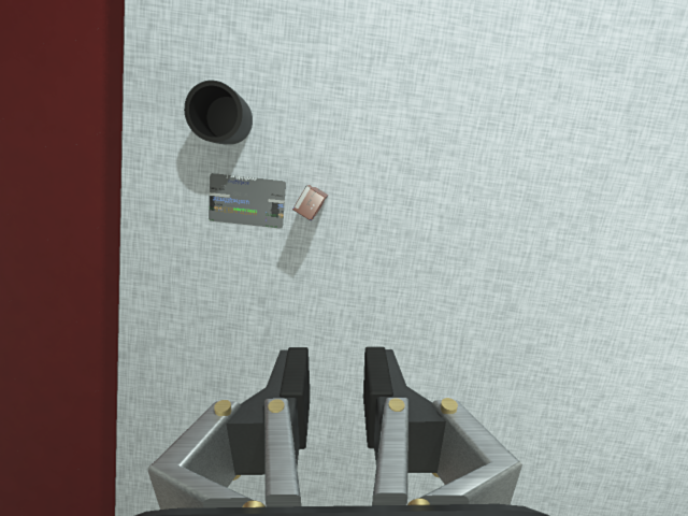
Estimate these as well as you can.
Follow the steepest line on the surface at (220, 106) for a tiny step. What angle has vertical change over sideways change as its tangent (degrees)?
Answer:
0°.
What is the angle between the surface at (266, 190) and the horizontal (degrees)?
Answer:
0°.
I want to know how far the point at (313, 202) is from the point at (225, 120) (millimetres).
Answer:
141 millimeters.
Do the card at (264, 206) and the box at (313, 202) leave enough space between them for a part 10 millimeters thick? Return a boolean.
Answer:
True
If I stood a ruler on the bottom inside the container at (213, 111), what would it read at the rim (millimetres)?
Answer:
42 millimeters.
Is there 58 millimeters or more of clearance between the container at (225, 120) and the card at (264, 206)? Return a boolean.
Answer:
False
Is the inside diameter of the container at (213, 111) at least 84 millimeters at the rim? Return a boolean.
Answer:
False
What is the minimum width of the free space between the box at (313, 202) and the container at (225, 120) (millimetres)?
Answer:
86 millimeters.
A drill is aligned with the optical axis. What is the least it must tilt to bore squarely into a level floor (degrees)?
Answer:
12°.
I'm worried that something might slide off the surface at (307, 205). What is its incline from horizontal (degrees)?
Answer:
0°.
